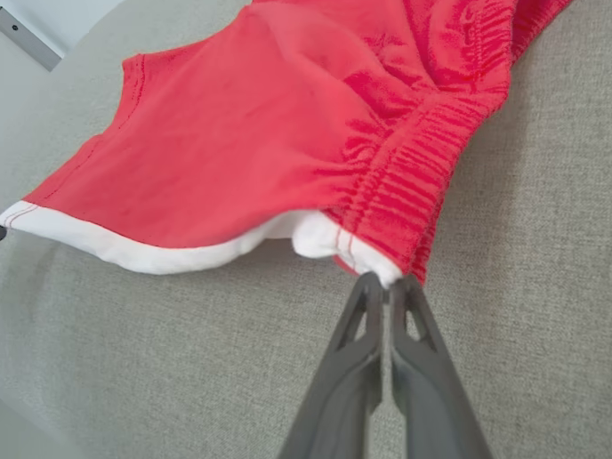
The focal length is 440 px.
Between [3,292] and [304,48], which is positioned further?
[3,292]

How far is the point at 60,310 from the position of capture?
0.285 metres

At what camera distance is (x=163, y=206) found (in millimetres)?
248

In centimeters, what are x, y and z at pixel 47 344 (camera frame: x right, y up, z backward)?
(-14.8, -6.7, -28.5)

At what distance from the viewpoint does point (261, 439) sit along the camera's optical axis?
0.551 feet

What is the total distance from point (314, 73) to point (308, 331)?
0.349 feet

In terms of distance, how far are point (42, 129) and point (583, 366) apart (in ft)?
1.535

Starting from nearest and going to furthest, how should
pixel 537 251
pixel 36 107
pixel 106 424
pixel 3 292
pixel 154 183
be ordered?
pixel 537 251 → pixel 106 424 → pixel 154 183 → pixel 3 292 → pixel 36 107

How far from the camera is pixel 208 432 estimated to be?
0.187 metres

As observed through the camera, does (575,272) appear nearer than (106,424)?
Yes

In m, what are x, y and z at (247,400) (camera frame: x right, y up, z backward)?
(-0.022, -0.067, -0.177)

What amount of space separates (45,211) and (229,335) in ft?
0.515

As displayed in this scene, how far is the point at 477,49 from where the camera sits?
0.527 ft

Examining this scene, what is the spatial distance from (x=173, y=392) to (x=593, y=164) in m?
0.194

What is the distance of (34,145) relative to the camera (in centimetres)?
42.9

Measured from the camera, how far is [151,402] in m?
0.214

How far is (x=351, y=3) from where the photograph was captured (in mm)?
219

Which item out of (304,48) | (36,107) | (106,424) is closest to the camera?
(304,48)

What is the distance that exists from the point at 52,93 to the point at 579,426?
52.1 cm

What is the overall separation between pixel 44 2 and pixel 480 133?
45.32 inches

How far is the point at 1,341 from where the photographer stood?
0.323 metres

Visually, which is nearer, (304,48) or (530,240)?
(530,240)

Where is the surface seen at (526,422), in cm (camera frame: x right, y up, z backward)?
(5.9, -5.3, -10.9)
